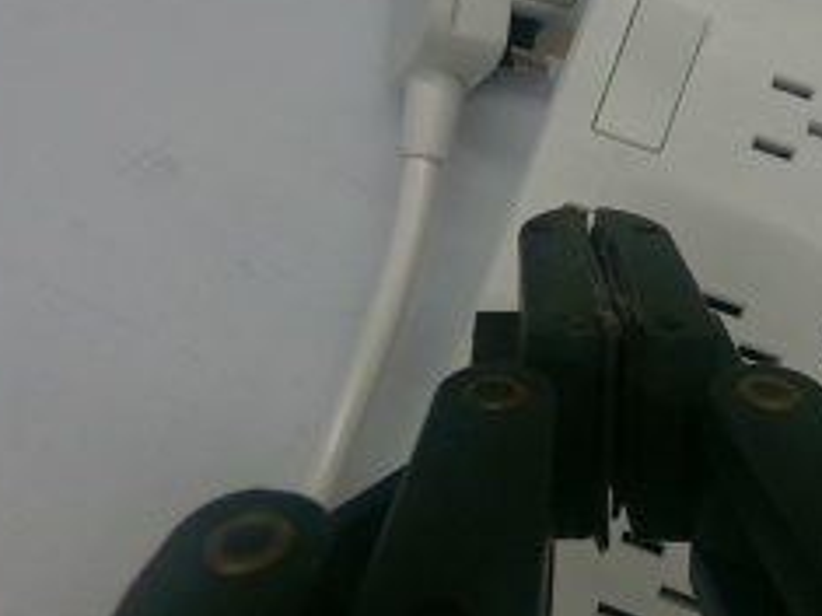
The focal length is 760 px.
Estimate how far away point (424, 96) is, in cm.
14.5
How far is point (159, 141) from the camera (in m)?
0.169
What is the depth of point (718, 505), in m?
0.069
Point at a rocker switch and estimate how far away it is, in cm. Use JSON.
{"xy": [652, 75], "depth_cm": 14.3}
